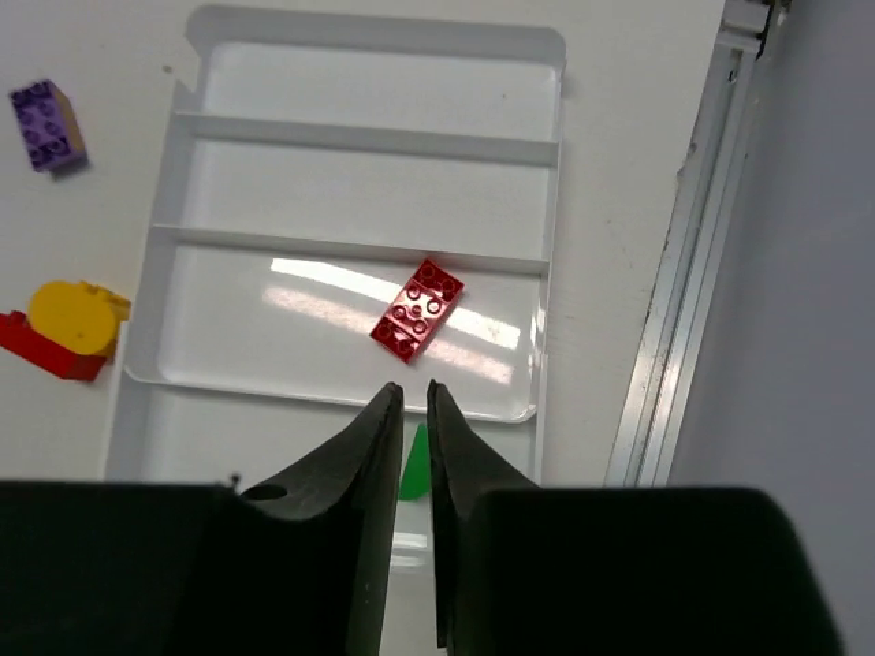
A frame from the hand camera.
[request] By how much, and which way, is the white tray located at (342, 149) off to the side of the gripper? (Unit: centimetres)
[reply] 6.4 centimetres to the left
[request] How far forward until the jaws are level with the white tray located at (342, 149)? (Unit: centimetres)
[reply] 26.6 centimetres
